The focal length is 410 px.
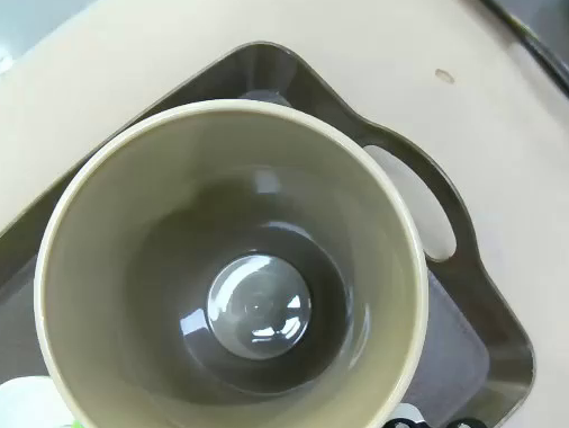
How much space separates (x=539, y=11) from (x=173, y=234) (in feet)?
1.246

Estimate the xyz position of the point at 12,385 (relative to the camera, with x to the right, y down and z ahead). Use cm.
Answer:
(-14.7, 9.2, 17.3)

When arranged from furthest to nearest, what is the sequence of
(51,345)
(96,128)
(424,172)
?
(96,128) > (424,172) > (51,345)

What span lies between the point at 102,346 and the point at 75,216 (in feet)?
0.126

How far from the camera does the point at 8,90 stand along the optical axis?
0.923 ft

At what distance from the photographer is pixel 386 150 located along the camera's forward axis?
0.785 feet

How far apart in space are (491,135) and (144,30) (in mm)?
276

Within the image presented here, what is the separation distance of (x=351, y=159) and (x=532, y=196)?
24.1cm

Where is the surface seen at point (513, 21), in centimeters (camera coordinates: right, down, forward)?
(19.2, -16.1, 27.8)

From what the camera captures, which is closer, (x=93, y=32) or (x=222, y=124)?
(x=222, y=124)

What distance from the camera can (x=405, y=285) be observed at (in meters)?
0.082

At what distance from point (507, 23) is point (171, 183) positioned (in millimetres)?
333

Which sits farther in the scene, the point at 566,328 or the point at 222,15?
the point at 222,15

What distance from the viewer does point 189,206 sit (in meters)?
0.131

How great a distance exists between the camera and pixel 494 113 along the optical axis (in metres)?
0.274

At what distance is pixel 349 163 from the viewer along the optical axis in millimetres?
87

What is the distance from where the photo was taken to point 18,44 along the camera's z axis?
4.261ft

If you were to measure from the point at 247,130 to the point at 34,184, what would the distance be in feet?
0.777

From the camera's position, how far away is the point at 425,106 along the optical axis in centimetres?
27.4

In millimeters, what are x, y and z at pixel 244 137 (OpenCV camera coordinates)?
(-10, -19, 102)

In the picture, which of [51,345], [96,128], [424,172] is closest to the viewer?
[51,345]

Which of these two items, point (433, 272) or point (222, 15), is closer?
point (433, 272)

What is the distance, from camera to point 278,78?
0.265 meters
